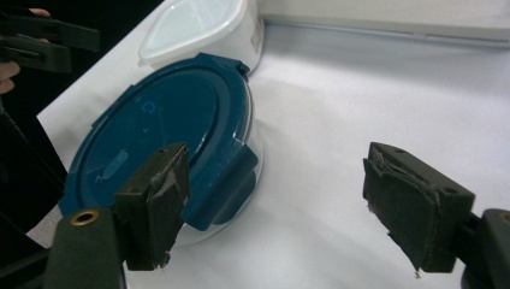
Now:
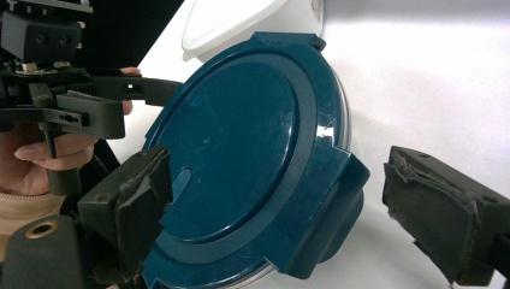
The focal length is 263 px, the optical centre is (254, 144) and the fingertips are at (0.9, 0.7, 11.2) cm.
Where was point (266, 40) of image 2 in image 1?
[206, 59]
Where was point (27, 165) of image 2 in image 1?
out of view
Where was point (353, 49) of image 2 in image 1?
[278, 79]
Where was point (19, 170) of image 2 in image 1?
out of view
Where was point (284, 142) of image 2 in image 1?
[202, 135]
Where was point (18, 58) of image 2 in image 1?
out of view
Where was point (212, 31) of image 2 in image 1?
[166, 46]
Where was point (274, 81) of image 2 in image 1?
[206, 91]
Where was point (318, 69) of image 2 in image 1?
[236, 87]
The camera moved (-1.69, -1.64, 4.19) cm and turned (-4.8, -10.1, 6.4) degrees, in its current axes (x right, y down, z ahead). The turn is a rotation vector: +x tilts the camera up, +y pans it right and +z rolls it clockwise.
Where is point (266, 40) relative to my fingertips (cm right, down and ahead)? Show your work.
Match in image 1: (206, 59)
Lens distortion: small
With the camera's turn undone = (206, 59) rotated by (4.8, 10.1, -6.4) degrees = (242, 39)
Shift in x = 242 - 266 = -24 px
Pixels from centre = 242 - 254 = -12 px
Depth = (focal length * move right - pixels from centre * move ahead) / shift = (263 * (-1.69) - (-12) * 4.19) / (-24) = (-444.47 - (-50.28)) / (-24) = -394.19 / (-24) = 16.4 cm
Right of the camera = (x - centre x) * depth / focal length = (266 - 254) * 16.4 / 263 = 0.7 cm
Down from the camera = (y - centre y) * depth / focal length = (40 - 144) * 16.4 / 263 = -6.5 cm
From the fingertips = (right, down, depth) - fingertips = (0.7, -6.5, 16.4) - (0.9, 0.7, 11.2) = (-0.2, -7.2, 5.2) cm
Would the fingertips close on that exact spot? no
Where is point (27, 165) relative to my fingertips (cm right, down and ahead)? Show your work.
Match in image 1: out of view, so can't triangulate
Estimated depth ~ 22.5 cm
Right of the camera ~ -19.7 cm
Down from the camera ~ 1.9 cm
From the fingertips = (right, down, depth) - fingertips = (-19.7, 1.9, 22.5) - (0.9, 0.7, 11.2) = (-20.6, 1.2, 11.3) cm
Would the fingertips close on that exact spot? no
